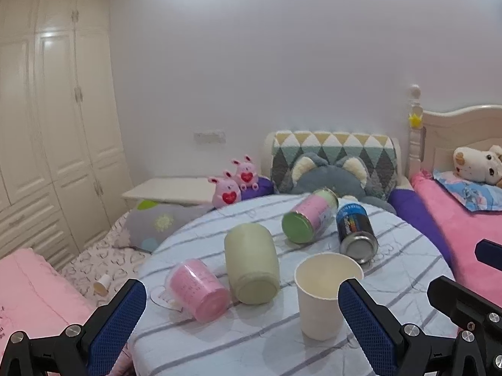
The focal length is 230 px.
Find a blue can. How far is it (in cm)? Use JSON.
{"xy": [355, 230], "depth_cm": 32.7}
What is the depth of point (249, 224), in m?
0.350
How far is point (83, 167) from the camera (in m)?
1.544
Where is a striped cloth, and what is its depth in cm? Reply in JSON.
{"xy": [265, 373], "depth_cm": 20.3}
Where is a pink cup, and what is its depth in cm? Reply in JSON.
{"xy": [198, 292], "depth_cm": 26.4}
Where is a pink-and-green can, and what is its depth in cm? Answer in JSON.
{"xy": [308, 216], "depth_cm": 39.1}
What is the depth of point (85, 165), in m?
1.553
